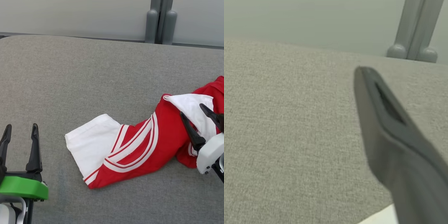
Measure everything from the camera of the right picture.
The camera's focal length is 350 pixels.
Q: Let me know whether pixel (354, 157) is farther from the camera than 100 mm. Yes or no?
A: Yes
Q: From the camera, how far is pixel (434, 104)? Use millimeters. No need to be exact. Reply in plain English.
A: Pixel (434, 104) lies at roughly 379 mm from the camera.
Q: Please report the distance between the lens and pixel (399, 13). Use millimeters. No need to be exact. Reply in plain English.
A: From the look of it, pixel (399, 13) is 762 mm from the camera.
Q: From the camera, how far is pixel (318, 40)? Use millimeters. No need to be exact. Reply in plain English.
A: The photo places pixel (318, 40) at a depth of 788 mm.
